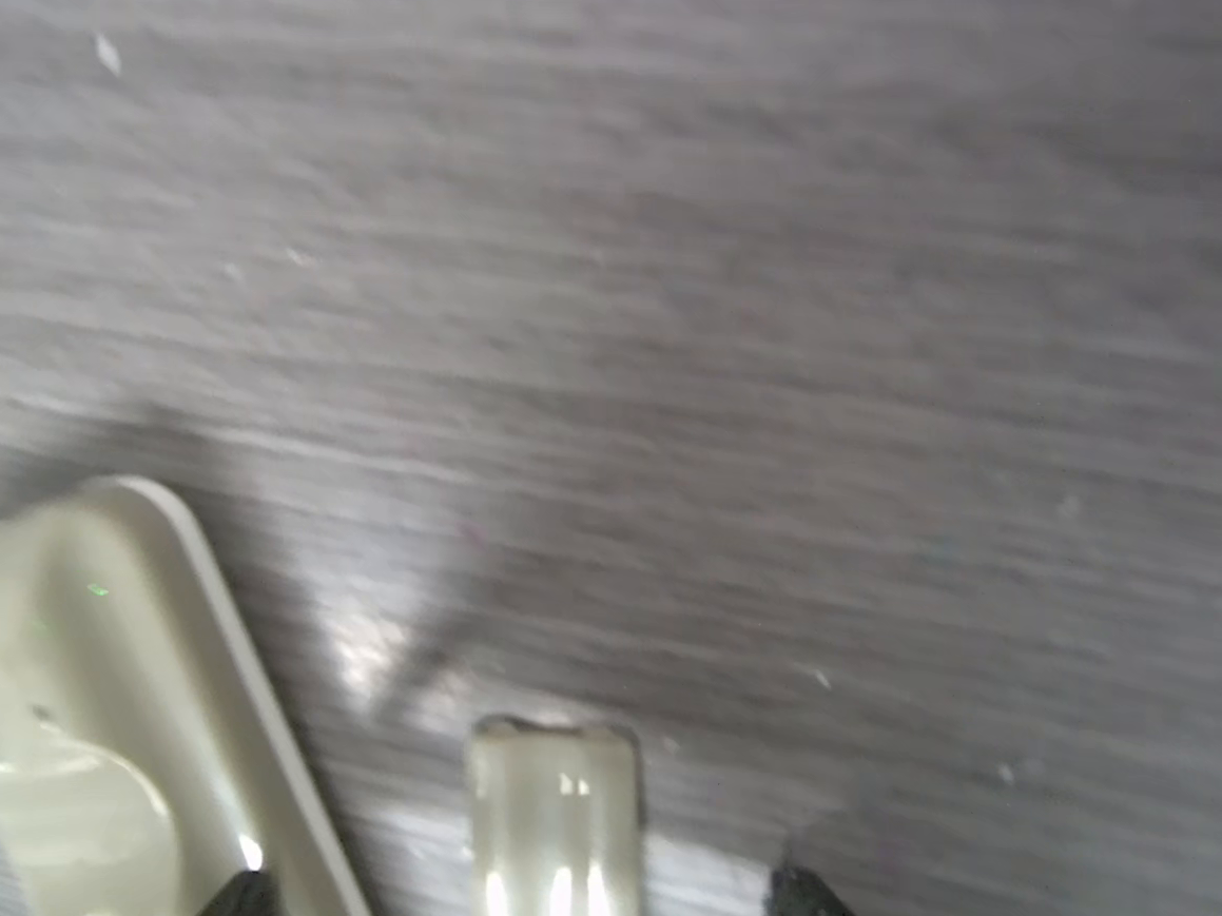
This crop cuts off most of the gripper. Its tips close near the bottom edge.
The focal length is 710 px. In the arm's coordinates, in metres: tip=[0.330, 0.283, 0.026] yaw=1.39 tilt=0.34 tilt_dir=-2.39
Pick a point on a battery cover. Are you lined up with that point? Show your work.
Battery cover: pixel (558, 903)
Spot straight below the gripper: (532, 863)
Offset right in the picture ≈ 0.004 m
Offset up in the picture ≈ -0.005 m
Picture right, in the arm's axes = (cos(yaw), sin(yaw)) = (cos(1.39), sin(1.39)) = (0.180, 0.984)
Picture up, in the arm's axes = (-sin(yaw), cos(yaw)) = (-0.984, 0.180)
Move = offset right × picture right + offset up × picture up = 0.004 × (0.180, 0.984) + (-0.005) × (-0.984, 0.180) = (0.006, 0.003) m
New position = tip + move = (0.330, 0.283) + (0.006, 0.003) = (0.336, 0.286) m
Distance to move = √(0.006² + 0.003²) = 0.007 m
Lined up (within 0.02 m)? 0.007 < 0.02, so yes
